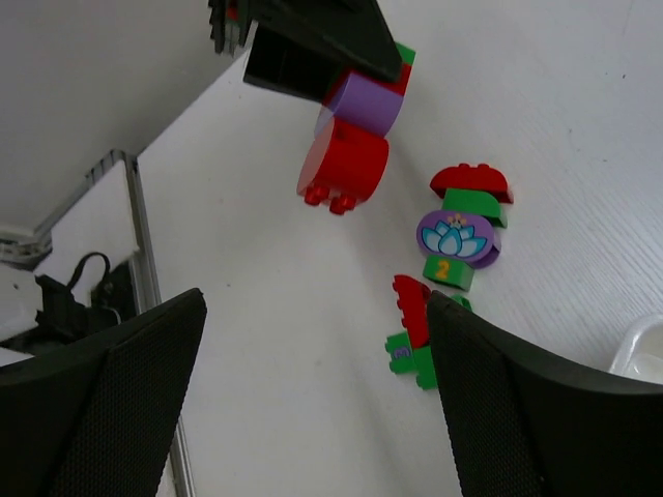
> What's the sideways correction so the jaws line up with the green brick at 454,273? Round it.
right by 0.10 metres
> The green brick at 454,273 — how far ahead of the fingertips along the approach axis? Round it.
roughly 0.11 metres
